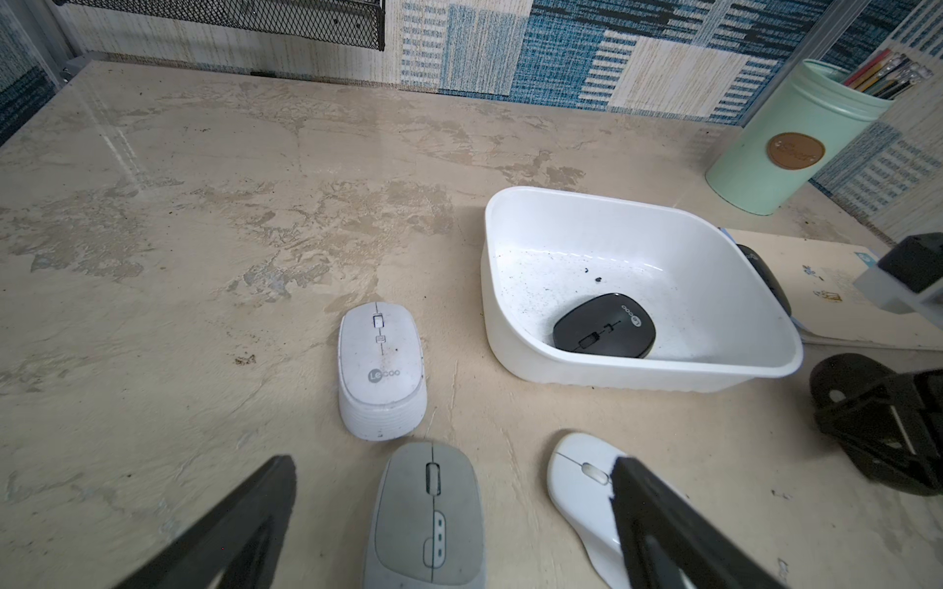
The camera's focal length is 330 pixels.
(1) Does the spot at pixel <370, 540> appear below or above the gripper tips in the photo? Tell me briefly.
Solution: In the photo, the spot at pixel <370, 540> is below the gripper tips.
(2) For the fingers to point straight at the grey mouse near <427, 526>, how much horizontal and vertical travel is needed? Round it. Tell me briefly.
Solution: That's 1 inch left and 3 inches down.
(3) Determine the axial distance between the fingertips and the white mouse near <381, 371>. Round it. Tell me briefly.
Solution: Something like 4 inches.
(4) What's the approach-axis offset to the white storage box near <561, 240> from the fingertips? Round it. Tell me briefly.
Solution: The white storage box: 10 inches.
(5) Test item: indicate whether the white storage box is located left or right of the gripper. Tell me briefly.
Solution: Looks like right.
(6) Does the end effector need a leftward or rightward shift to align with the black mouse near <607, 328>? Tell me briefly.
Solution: For the black mouse near <607, 328>, it's right.
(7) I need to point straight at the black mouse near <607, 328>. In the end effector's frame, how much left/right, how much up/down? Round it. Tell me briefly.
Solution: Shift 5 inches right and 2 inches down.
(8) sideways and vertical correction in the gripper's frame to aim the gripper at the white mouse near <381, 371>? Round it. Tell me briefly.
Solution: Shift 2 inches left and 2 inches down.
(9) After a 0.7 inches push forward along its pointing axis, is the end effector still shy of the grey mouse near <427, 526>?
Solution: yes
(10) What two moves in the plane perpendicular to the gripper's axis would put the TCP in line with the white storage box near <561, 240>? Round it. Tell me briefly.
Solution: Move the gripper 4 inches right and 1 inch down.
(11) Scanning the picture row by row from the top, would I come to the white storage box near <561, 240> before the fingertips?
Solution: Yes.
